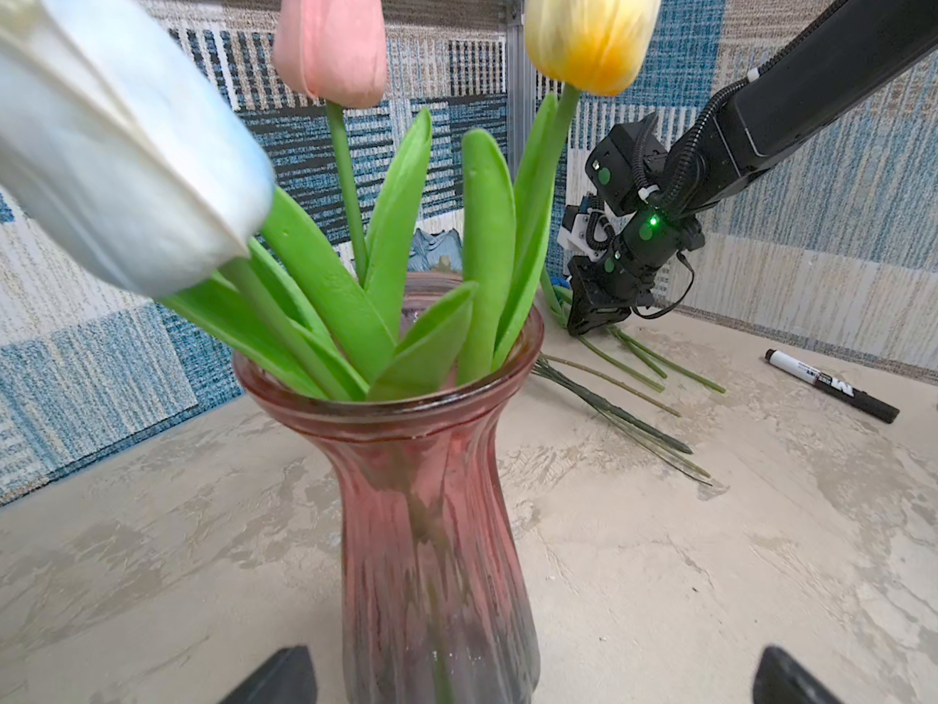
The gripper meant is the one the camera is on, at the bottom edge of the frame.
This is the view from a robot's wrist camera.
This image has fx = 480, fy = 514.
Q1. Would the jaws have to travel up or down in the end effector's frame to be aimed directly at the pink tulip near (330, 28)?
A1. up

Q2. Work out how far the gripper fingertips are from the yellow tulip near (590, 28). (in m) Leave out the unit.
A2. 0.14

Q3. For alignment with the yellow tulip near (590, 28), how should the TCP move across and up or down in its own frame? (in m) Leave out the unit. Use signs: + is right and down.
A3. 0.01, -0.11

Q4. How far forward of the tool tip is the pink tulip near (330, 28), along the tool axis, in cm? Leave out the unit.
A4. 12

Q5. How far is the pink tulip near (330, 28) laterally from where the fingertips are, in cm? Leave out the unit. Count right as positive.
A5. -6

